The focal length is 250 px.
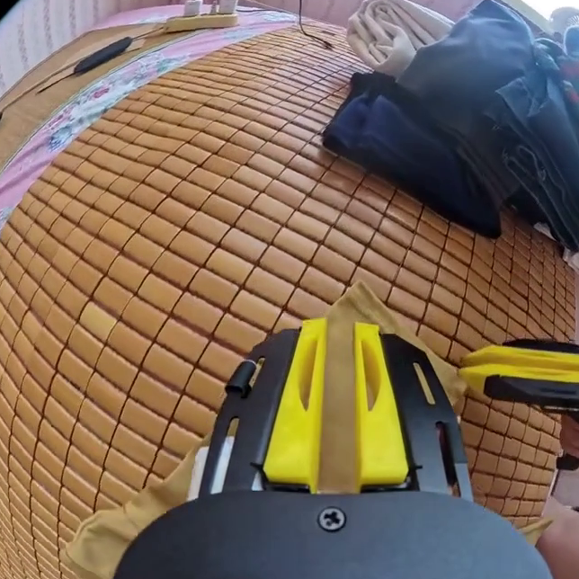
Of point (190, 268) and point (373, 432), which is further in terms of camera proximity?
point (190, 268)

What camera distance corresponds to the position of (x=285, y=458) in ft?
0.195

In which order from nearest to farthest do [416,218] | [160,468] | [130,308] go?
[160,468] → [130,308] → [416,218]

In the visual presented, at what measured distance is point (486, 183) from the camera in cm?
23.4

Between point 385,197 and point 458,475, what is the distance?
260mm

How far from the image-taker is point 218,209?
0.231 m

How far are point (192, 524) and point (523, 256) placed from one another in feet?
1.391

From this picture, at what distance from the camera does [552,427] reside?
0.547 feet

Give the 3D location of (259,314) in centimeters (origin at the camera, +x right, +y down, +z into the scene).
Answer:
(-2.4, 1.9, 20.1)

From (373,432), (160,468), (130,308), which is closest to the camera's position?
(373,432)

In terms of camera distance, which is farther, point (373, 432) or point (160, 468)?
point (160, 468)

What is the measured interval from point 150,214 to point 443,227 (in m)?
0.303

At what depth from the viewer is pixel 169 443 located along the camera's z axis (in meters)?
0.160

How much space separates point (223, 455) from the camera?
2.50 inches

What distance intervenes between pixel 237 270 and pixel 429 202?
218 mm

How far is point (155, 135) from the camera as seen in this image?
256 millimetres

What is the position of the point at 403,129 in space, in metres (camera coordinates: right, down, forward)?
(0.112, -0.178, 0.227)

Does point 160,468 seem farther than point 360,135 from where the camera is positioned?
No

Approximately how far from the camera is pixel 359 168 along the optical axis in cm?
26.2

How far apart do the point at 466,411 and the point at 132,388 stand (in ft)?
0.946

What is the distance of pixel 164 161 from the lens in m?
0.243

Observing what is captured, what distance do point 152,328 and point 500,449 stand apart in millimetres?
352

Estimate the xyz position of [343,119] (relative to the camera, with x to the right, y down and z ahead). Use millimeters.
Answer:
(48, -181, 233)
